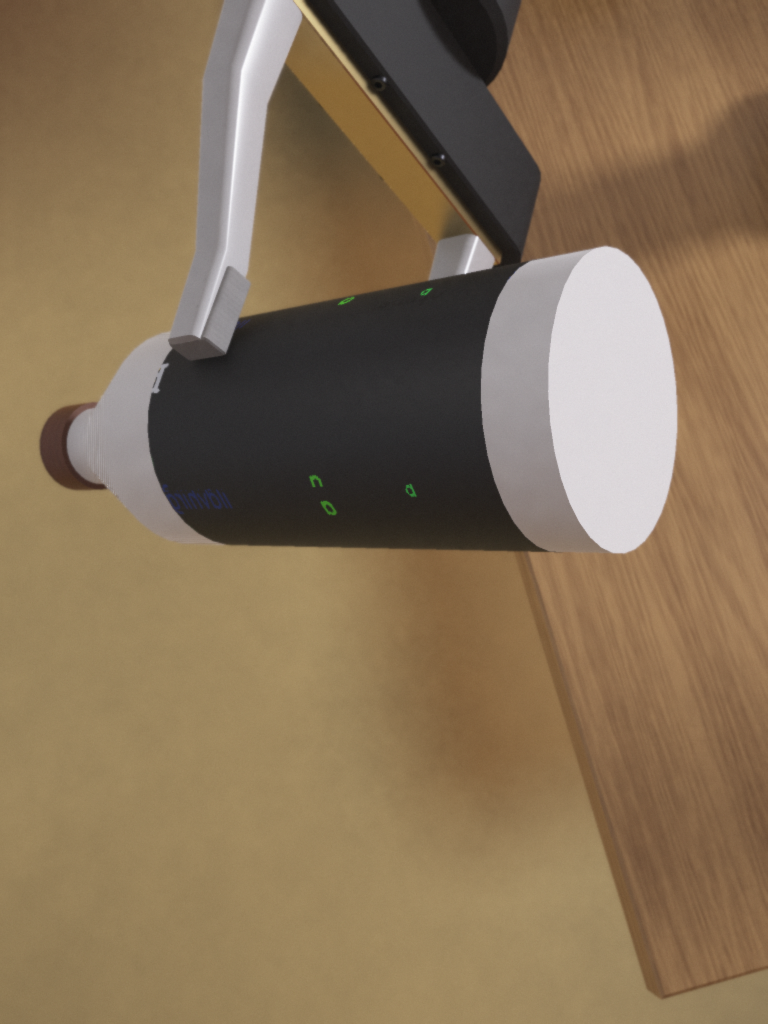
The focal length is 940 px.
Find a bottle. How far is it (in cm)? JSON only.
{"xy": [401, 419], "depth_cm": 19.9}
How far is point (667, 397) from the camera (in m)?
0.224
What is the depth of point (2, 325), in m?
1.559
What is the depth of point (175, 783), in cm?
134.4
